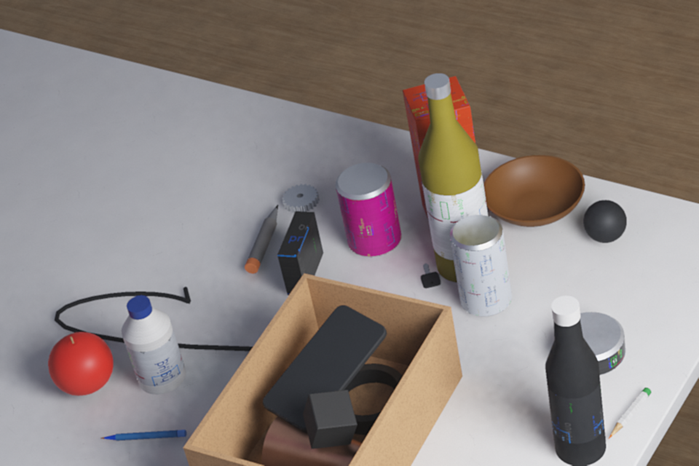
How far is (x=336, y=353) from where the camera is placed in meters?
2.088

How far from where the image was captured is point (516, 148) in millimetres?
3787

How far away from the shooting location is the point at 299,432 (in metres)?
2.048

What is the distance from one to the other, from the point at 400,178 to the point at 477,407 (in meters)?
0.460

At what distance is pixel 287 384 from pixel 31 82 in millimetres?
946

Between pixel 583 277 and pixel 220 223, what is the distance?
1.727ft

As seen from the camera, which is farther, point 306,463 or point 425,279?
point 425,279

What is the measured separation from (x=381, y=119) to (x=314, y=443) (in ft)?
6.540

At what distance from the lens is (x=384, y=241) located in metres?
2.354

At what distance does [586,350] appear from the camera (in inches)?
76.78

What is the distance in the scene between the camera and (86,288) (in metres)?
2.418

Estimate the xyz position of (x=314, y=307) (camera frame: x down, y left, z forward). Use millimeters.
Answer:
(93, 43, 2215)

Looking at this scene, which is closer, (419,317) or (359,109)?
(419,317)

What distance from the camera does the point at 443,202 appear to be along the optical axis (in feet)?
7.281

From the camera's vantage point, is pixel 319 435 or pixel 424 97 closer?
pixel 319 435

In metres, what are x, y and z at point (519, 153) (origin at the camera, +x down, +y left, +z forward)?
(-0.170, -0.363, 3.775)

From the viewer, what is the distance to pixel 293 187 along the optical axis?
2.493 metres
